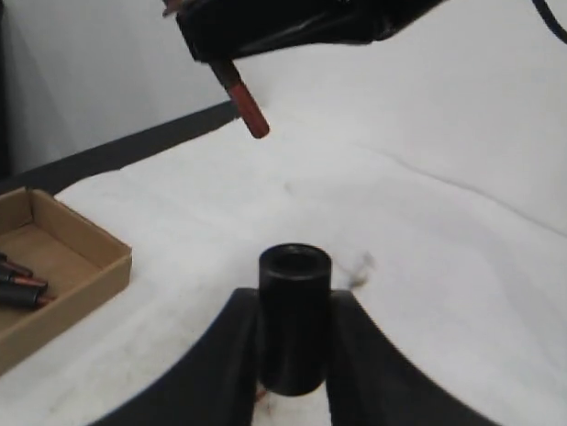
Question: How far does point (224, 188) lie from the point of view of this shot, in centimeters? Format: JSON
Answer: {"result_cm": 62.4}

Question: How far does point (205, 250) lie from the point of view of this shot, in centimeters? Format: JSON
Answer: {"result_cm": 51.3}

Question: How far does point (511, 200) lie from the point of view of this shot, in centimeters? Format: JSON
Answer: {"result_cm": 72.7}

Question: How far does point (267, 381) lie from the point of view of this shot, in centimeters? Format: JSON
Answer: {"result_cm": 11.2}

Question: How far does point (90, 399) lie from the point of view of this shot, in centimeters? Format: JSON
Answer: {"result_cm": 35.2}

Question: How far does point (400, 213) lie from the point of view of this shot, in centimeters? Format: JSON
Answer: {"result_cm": 65.8}

